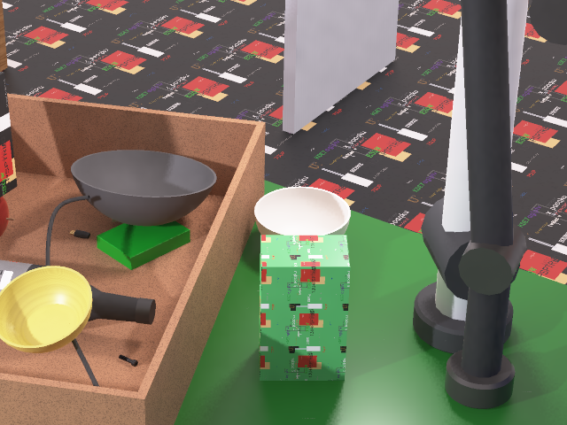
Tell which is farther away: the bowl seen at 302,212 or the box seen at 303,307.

the bowl

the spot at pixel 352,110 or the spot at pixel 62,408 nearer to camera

the spot at pixel 62,408

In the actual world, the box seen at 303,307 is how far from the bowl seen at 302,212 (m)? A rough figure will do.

roughly 0.3 m

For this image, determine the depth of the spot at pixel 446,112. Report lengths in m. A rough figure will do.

roughly 4.0 m

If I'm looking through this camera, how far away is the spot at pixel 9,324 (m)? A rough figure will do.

roughly 1.7 m

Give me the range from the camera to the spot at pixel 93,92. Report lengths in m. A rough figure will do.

roughly 4.1 m

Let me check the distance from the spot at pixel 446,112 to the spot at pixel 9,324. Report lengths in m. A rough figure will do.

roughly 2.5 m

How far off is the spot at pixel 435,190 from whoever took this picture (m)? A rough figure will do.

roughly 3.7 m

